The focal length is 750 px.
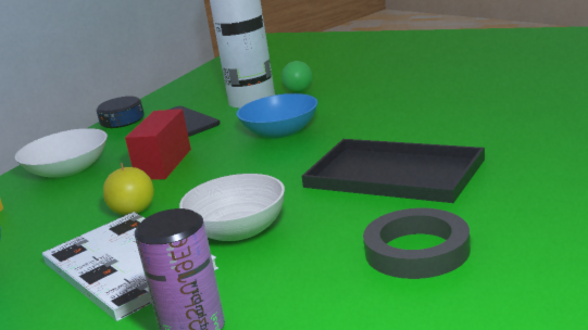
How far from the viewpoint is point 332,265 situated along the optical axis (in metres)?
0.824

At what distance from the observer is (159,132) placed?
1.096m

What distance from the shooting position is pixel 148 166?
3.640 feet

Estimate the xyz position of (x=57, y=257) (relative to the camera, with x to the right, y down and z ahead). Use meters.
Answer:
(-0.287, 0.112, 0.895)

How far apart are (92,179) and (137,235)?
1.631 ft

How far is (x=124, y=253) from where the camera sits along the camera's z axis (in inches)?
34.73

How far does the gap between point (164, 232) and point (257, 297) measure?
0.152 m

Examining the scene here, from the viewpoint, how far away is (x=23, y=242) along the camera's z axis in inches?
38.65

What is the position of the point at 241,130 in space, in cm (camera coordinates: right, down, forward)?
(-8.7, -5.7, 125.9)

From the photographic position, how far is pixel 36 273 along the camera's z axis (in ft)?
2.949

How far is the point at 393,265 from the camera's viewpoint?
78.0 centimetres

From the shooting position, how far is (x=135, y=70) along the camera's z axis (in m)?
1.740
